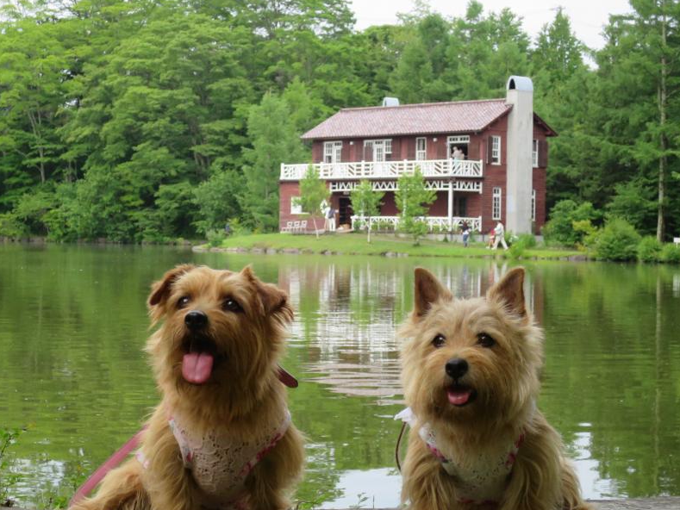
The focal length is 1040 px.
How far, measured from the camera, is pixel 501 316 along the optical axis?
3.13 meters

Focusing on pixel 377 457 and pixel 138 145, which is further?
pixel 138 145

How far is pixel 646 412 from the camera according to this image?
9863 millimetres

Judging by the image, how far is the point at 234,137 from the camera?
55.8 meters

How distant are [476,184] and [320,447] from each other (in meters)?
42.5

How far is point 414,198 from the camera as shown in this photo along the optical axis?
44.6m

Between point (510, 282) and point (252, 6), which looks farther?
point (252, 6)

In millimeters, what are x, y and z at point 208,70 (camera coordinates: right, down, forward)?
(-7206, -10171, 57062)

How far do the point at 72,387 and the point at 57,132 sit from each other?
5111cm

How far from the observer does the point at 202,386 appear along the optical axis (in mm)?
3010

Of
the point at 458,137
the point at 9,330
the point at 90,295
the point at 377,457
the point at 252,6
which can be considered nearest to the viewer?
the point at 377,457

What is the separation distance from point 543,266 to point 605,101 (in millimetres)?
14629

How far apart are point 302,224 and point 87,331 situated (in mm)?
36351

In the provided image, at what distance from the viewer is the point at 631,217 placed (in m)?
44.4

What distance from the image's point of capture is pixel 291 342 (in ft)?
47.1

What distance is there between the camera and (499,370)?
3.04 meters

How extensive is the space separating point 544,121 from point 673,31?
30.9ft

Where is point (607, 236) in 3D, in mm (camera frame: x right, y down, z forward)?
(9862, -687, 38811)

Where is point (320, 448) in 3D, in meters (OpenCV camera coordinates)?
(-0.15, 1.49, 8.04)

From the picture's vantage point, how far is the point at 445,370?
2.97 metres

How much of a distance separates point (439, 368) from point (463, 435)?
240 millimetres

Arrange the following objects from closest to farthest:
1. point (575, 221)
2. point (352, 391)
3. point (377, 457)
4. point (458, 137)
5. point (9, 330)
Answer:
1. point (377, 457)
2. point (352, 391)
3. point (9, 330)
4. point (575, 221)
5. point (458, 137)
